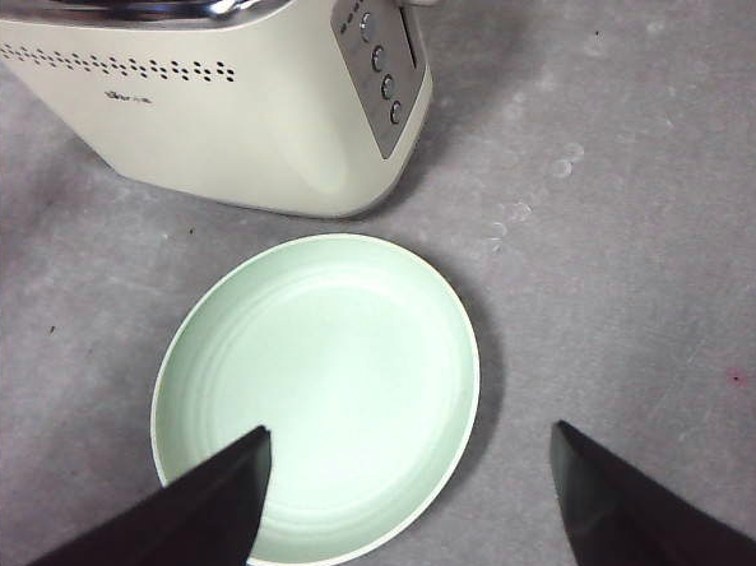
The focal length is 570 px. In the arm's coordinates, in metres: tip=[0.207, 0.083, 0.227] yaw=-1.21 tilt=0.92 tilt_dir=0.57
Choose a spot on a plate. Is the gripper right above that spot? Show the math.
Plate: pixel (325, 370)
Where the gripper would land: (513, 555)
Gap right in the image ≈ -0.107 m
Gap up in the image ≈ 0.109 m
Image right, in the arm's axes = (cos(yaw), sin(yaw)) = (cos(-1.21), sin(-1.21)) = (0.353, -0.936)
Image up, in the arm's axes = (-sin(yaw), cos(yaw)) = (0.936, 0.353)
Move = gap right × image right + gap up × image up = -0.107 × (0.353, -0.936) + 0.109 × (0.936, 0.353) = (0.064, 0.139) m
Target = tip + move = (0.207, 0.083) + (0.064, 0.139) = (0.271, 0.222) m
Length of the move = √(0.064² + 0.139²) = 0.153 m
Lined up (within 0.02 m)? 0.153 ≥ 0.02, so no
